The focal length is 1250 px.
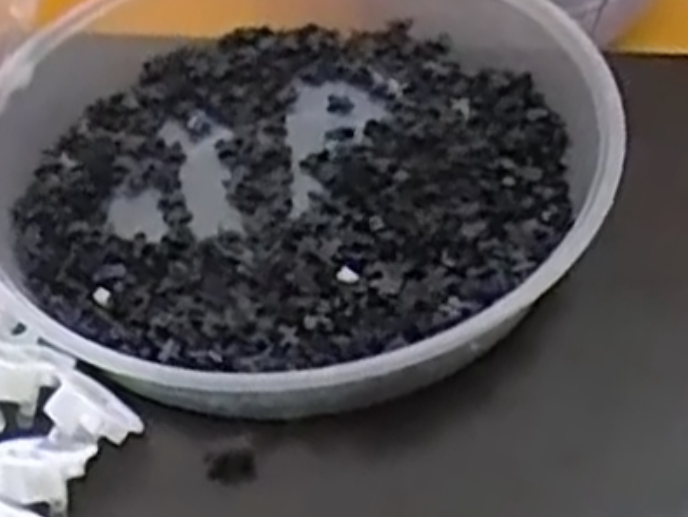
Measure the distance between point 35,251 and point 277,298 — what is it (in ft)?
0.300

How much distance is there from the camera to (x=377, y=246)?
432 mm

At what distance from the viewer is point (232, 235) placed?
1.488 ft

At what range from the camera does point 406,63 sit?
516 millimetres

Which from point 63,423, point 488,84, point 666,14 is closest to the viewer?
point 63,423

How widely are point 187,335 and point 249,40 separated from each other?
16.3 cm

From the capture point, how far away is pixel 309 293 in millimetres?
422

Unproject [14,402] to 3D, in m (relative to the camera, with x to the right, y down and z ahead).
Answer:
(-0.108, 0.047, 0.404)

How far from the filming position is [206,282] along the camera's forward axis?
43.5 centimetres

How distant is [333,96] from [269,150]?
0.142 feet

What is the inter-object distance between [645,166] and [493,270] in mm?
77

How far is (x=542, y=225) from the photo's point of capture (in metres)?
0.434

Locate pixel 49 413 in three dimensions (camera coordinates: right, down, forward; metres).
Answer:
(-0.093, 0.049, 0.390)

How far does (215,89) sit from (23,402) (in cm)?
16.9

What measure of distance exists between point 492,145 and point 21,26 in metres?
0.192

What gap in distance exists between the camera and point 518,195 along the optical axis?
0.452 m

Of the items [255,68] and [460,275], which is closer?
[460,275]

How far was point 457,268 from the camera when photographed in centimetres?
42.4

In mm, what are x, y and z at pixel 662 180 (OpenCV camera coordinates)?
(114, -28, 453)

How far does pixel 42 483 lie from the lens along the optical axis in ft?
1.229

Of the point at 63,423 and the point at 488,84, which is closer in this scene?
the point at 63,423

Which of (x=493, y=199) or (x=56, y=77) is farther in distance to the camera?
(x=56, y=77)

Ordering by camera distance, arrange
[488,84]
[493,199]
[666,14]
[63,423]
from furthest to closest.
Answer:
[666,14] > [488,84] > [493,199] > [63,423]
